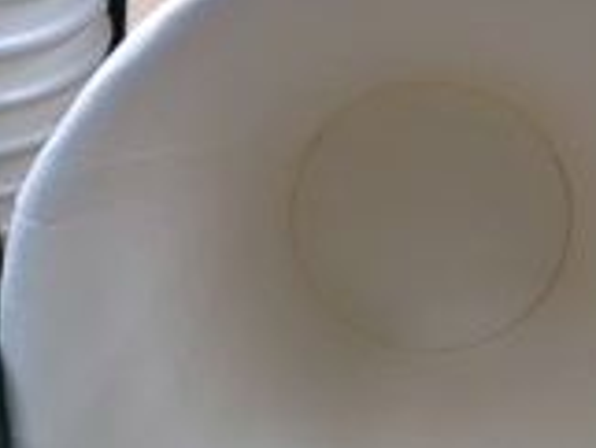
Depth to point (61, 9), please. Reply in plain English. Answer: Approximately 0.205 m.
In the actual world, point (372, 423) is how far from point (257, 246)? Reply in plain English. Answer: It's about 0.028 m.
how far away is point (112, 357) from the camera in this shot
Reply in plain English. Answer: 0.084 m.
